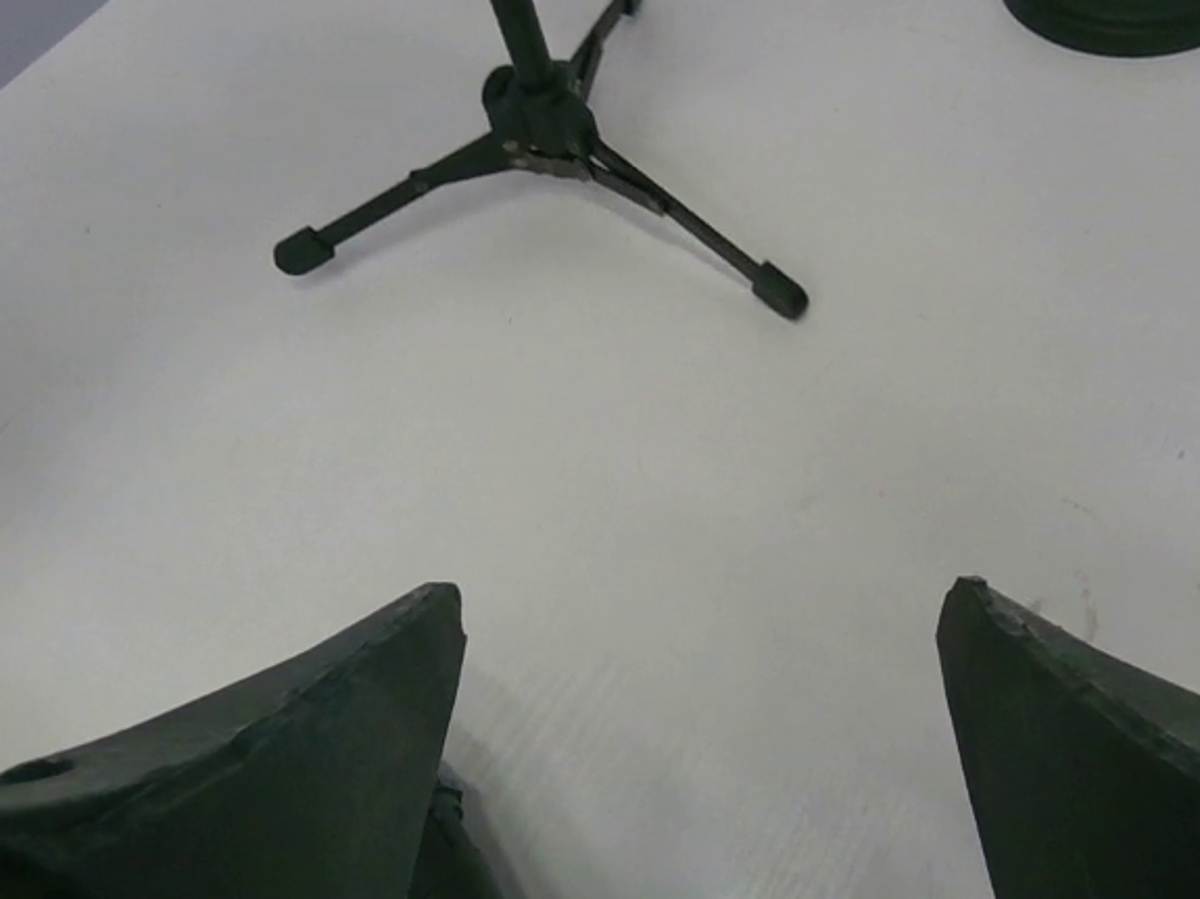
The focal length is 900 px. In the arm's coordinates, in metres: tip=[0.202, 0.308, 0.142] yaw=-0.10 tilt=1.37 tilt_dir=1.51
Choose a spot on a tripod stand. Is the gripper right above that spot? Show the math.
Tripod stand: at (539, 140)
Spot straight below the gripper: (792, 757)
Error right in the picture: about -0.082 m
Error up in the picture: about 0.223 m
Picture right, in the arm's axes = (cos(yaw), sin(yaw)) = (cos(-0.10), sin(-0.10)) = (0.995, -0.100)
Picture up, in the arm's axes = (-sin(yaw), cos(yaw)) = (0.100, 0.995)
Move = error right * picture right + error up * picture up = -0.082 * (0.995, -0.100) + 0.223 * (0.100, 0.995) = (-0.059, 0.230) m
Goal = tip + move = (0.202, 0.308) + (-0.059, 0.230) = (0.143, 0.538) m
Distance to move = sqrt((-0.059)^2 + 0.230^2) = 0.237 m
Lined up (within 0.02 m)? 0.237 >= 0.02, so no
